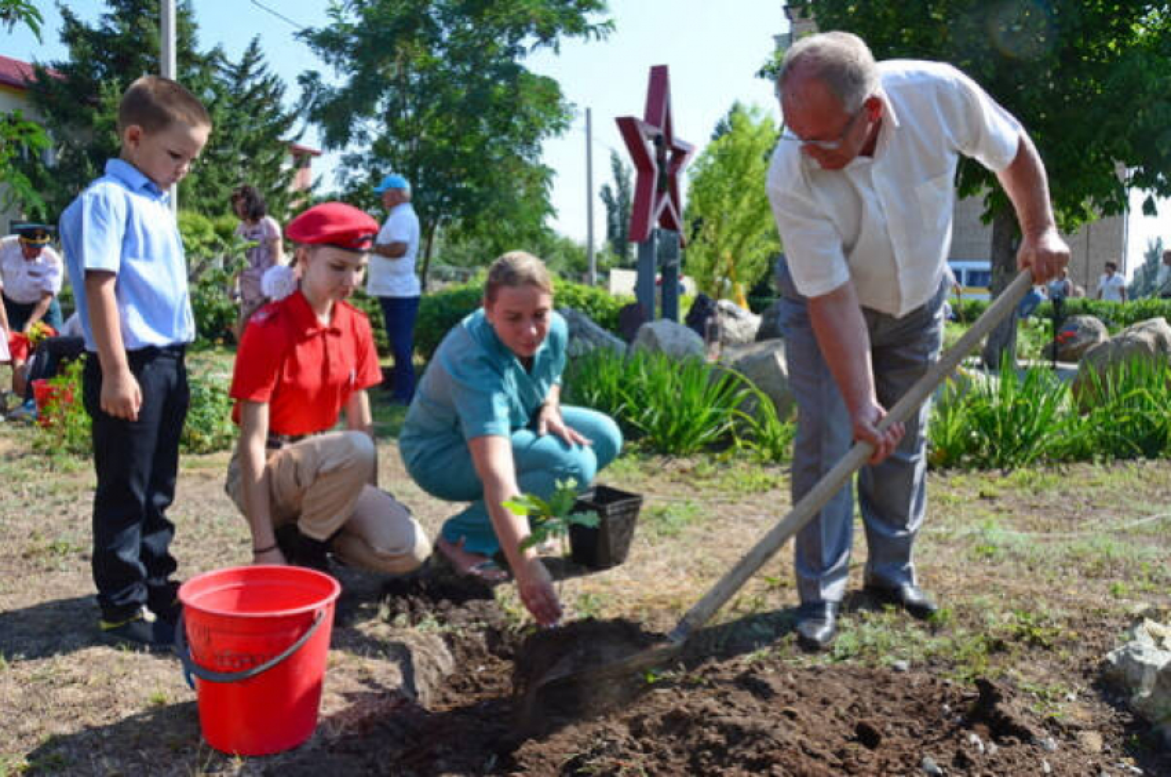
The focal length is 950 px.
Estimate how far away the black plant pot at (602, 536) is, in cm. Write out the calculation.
Edge pixels: (613, 487), (591, 572)
True size ~ 34.2 cm
Size in pixels = sqrt((613 - 591)**2 + (572 - 487)**2) = 88 px
Distance from the camera = focal length * true size / size in pixels = 950 * 34.2 / 88 = 369.2 cm
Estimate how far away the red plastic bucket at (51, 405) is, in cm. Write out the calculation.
Edge pixels: (51, 378), (51, 424)
True size ~ 29.9 cm
Size in pixels = 424 - 378 = 46 px
Distance from the camera = focal length * true size / size in pixels = 950 * 29.9 / 46 = 617.5 cm
